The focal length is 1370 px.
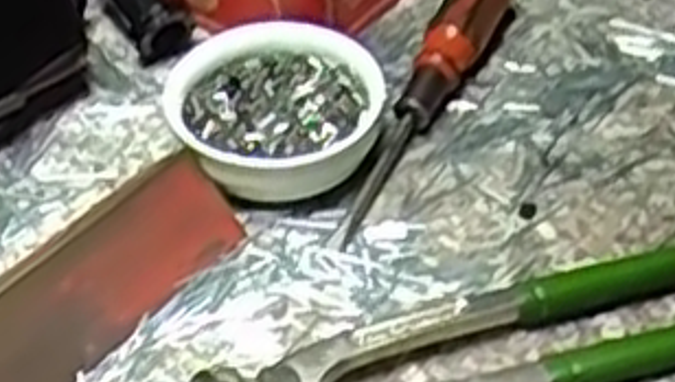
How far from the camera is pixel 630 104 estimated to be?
1.642 feet

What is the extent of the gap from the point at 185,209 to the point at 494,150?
11.4cm

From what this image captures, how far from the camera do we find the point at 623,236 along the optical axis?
0.451m

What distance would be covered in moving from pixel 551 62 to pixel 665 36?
0.160ft

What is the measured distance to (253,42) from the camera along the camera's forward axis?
19.42 inches

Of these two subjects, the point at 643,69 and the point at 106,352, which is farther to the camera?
the point at 643,69

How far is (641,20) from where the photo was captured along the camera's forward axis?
0.539m

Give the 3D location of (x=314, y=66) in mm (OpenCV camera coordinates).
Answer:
(-8, -44, 491)

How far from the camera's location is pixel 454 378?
16.05 inches

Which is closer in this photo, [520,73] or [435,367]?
[435,367]

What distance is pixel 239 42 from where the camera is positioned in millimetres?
493

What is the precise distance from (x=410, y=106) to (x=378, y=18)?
2.92 inches

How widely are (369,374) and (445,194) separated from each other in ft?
0.268

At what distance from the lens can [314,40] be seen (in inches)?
19.26

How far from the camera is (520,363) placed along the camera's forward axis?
417 mm

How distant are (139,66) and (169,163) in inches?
3.52

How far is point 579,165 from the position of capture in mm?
480

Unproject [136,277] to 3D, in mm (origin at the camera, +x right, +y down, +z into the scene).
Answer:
(-63, 27, 430)

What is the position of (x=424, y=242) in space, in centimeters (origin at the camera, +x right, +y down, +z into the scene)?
(2.9, 1.7, 45.1)

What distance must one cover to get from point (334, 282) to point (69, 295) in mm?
83

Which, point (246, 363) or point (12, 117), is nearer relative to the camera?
point (246, 363)
